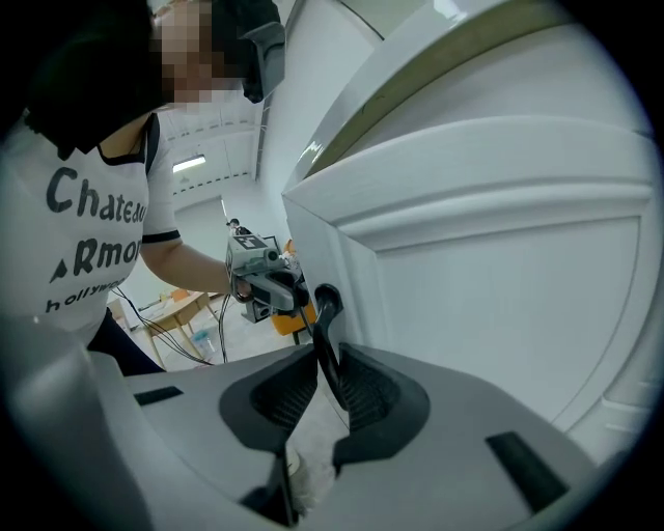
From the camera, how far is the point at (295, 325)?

Roughly 869 mm from the viewpoint.

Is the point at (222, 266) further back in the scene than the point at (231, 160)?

Nope

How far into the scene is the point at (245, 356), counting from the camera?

It's 940 mm away.

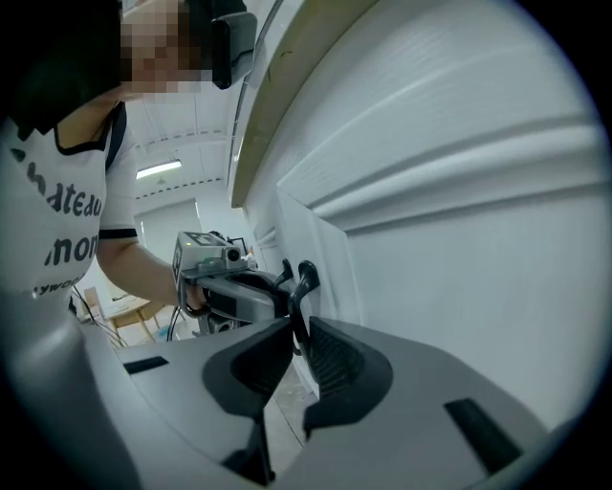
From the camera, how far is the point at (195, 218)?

Roughly 3138 mm from the viewpoint.

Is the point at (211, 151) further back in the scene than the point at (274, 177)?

Yep

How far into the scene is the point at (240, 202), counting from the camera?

It's 360 mm away.

